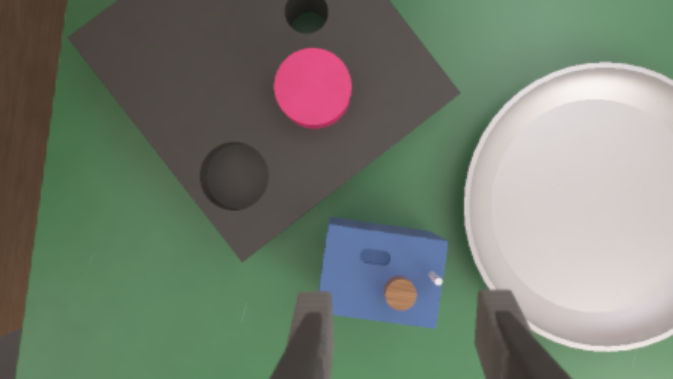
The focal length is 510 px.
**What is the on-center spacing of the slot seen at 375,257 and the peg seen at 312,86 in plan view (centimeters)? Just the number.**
13

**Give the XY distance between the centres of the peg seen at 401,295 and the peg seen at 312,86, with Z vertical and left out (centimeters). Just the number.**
16

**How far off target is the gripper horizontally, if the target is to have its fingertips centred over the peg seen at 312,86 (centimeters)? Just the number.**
11

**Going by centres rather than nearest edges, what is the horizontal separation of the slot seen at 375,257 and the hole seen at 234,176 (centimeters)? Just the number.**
12

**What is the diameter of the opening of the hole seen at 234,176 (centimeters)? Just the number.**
5

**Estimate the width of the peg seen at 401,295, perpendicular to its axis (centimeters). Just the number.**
2

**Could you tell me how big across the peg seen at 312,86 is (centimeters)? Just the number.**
5

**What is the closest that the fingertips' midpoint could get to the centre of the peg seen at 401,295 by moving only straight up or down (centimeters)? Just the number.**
5

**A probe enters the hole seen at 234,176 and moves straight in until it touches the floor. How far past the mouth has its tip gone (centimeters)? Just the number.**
2

